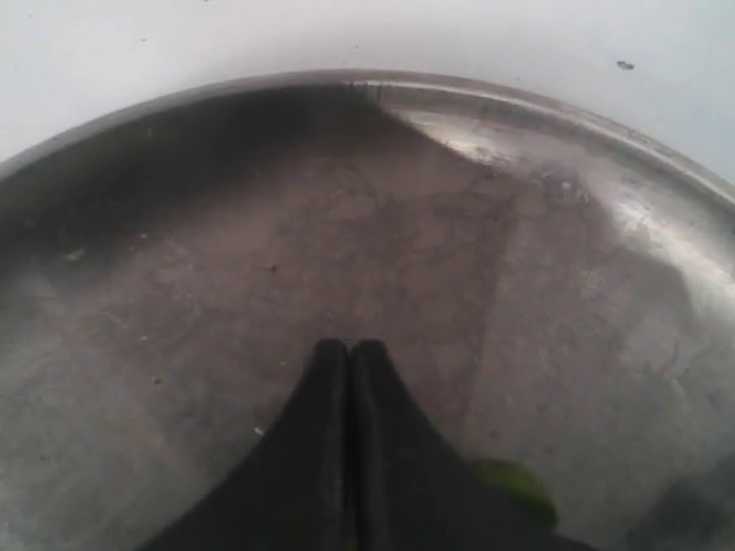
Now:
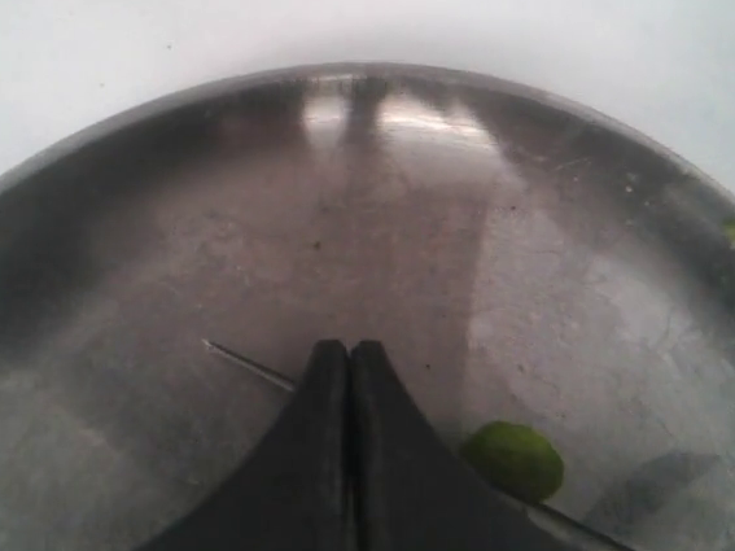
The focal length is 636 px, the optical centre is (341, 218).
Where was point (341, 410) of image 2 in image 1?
on the gripper
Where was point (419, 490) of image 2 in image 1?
on the gripper
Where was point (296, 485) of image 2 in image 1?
on the gripper
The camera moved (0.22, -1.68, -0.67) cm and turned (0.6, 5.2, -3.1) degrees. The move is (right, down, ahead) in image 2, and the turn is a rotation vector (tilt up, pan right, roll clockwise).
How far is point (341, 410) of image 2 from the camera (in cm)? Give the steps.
Same point in image 1: it moves with the camera, so can't triangulate
Depth by eye ~ 9.1 cm
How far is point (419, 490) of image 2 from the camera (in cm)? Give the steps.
Same point in image 1: it moves with the camera, so can't triangulate
Depth by eye ~ 7.1 cm
